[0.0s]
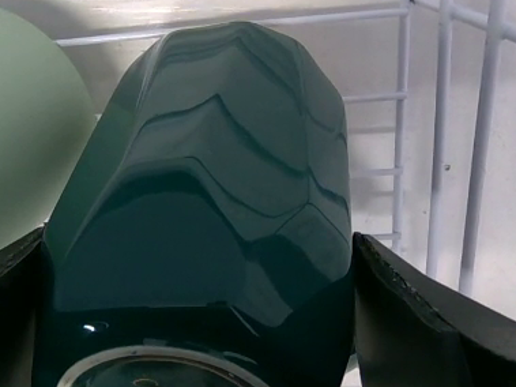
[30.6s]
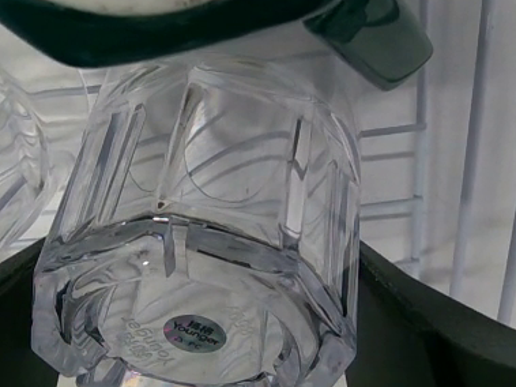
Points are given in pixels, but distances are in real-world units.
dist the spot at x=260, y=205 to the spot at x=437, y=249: 171 mm
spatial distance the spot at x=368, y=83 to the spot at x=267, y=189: 116 mm
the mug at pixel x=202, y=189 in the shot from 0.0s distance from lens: 104 mm
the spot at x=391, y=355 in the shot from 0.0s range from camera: 111 mm
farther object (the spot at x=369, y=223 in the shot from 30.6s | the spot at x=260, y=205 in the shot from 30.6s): the spot at x=369, y=223 in the shot from 30.6s
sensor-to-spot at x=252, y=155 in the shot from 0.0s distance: 116 mm
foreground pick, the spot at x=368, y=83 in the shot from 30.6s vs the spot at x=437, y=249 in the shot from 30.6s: the spot at x=368, y=83 in the shot from 30.6s
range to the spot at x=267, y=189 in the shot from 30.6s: 100 mm
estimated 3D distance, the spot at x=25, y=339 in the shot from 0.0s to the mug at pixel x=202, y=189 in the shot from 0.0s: 54 mm
